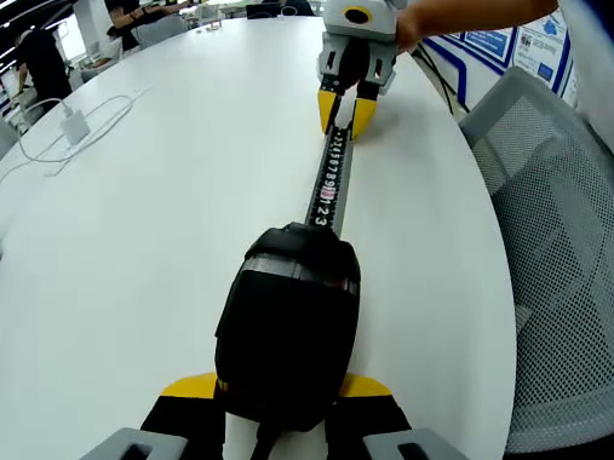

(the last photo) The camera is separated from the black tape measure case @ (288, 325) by 6.6 centimetres.
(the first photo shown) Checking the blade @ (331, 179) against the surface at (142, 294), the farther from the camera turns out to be the blade @ (331, 179).
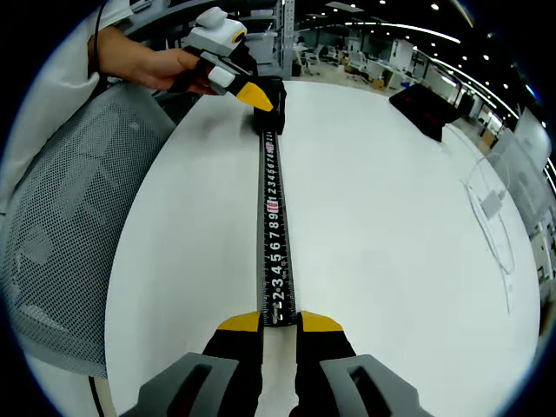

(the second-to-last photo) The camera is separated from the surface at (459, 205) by 22.6 centimetres.
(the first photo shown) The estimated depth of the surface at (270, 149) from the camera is 25.5 centimetres.
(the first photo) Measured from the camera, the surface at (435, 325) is 15.3 centimetres away.
